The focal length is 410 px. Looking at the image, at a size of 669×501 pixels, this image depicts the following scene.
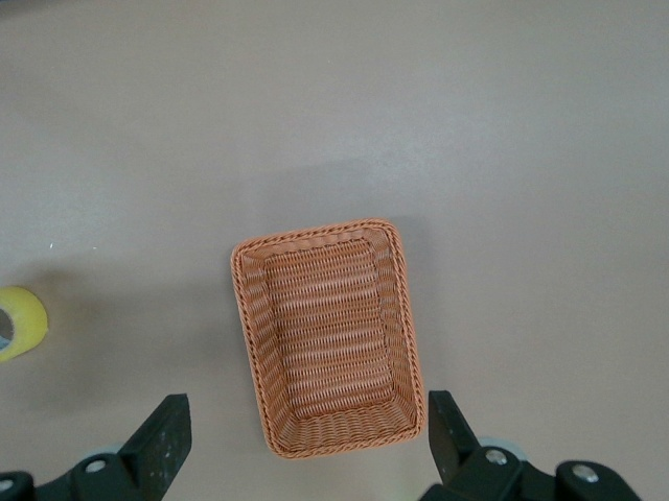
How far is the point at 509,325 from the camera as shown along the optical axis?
64.6cm

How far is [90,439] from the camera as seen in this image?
0.668 m

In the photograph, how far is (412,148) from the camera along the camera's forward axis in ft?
2.032

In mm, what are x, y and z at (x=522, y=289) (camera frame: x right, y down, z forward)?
(294, 60, 640)

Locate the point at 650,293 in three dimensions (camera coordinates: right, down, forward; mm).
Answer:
(500, 67, 638)

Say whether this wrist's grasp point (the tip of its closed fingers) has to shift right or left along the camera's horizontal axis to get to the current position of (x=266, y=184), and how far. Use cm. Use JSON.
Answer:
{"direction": "left", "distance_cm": 9.9}

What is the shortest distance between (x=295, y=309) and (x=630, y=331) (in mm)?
540

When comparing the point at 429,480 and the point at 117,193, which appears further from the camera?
the point at 429,480

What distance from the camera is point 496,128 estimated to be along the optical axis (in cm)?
61.5

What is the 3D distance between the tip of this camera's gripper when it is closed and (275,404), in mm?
501

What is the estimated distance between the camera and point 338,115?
61.5 centimetres

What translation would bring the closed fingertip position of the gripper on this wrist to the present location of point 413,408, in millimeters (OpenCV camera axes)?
(125, 176, 443)

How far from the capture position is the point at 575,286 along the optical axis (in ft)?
2.094

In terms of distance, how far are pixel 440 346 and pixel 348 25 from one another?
515 mm

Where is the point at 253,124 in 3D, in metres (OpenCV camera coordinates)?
(-0.128, -0.195, 0.618)

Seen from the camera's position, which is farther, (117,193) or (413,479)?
(413,479)

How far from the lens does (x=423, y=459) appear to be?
668mm

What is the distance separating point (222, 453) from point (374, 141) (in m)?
0.566

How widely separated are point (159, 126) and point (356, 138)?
0.304 m

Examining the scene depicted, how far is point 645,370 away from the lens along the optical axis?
65.1 cm

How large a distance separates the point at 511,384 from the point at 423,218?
0.308 metres

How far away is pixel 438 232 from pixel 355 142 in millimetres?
189

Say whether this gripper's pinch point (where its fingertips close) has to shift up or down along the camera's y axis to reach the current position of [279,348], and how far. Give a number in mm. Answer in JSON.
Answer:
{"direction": "down", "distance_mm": 94}

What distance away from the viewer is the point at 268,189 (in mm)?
627

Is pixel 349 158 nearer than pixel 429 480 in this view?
Yes
